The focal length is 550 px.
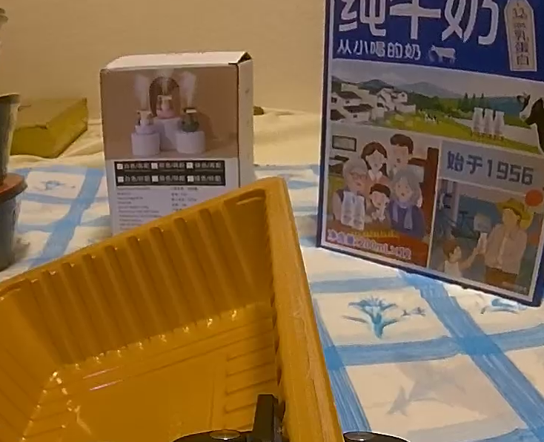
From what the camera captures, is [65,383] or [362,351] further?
[362,351]

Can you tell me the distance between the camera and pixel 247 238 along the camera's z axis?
30.1 cm

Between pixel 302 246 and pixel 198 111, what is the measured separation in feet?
0.548

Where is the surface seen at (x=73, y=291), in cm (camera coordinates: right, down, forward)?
(-12.7, 4.3, 33.5)

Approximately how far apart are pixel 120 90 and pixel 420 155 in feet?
0.921

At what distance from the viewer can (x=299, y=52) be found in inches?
51.46

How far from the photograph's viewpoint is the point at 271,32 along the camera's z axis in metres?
1.285

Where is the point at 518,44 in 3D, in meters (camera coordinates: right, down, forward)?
(0.191, -0.143, 0.389)

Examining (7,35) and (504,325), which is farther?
(7,35)

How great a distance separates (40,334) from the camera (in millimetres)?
337

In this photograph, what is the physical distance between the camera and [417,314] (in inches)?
16.53

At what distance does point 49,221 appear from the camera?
64.1 centimetres

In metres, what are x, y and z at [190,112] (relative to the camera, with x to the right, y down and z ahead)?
(-0.075, -0.101, 0.504)

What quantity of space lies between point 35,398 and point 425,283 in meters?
0.330

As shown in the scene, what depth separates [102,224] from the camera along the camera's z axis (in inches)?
24.74

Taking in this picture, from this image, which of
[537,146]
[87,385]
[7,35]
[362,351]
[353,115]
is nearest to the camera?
[87,385]

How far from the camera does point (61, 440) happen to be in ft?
0.814

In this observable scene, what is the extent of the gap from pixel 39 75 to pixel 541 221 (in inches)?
47.00

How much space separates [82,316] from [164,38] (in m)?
1.055

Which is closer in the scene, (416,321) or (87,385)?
(87,385)

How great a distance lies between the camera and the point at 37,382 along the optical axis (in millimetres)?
317

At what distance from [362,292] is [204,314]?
178mm

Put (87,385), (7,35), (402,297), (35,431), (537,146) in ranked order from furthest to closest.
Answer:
(7,35)
(402,297)
(537,146)
(87,385)
(35,431)
